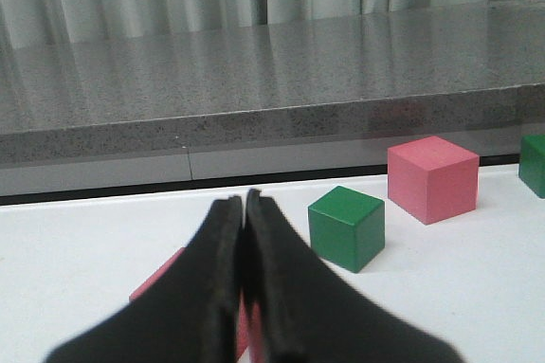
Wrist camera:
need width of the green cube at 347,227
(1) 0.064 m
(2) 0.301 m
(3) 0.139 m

1

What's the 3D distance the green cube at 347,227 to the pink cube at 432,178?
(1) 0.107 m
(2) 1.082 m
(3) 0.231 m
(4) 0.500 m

1

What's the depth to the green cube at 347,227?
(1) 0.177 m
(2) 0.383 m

2

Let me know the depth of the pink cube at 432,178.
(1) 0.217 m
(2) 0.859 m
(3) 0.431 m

3

